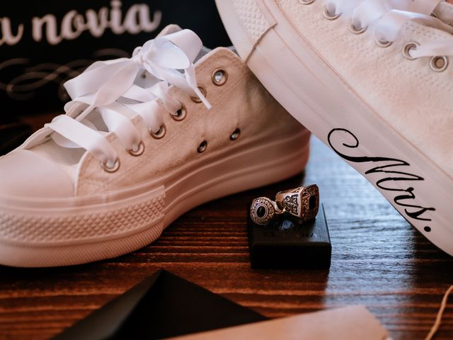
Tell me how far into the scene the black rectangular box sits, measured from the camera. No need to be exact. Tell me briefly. Roughly 0.46m from the viewpoint.
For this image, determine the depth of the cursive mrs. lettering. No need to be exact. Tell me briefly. 0.50m, roughly.
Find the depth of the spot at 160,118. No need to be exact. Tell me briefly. About 0.49m from the camera.
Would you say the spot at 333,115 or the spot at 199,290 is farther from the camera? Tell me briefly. The spot at 333,115 is farther.
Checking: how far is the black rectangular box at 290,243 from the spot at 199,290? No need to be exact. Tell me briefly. 0.06m
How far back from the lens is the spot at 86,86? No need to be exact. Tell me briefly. The spot at 86,86 sits about 0.50m away.
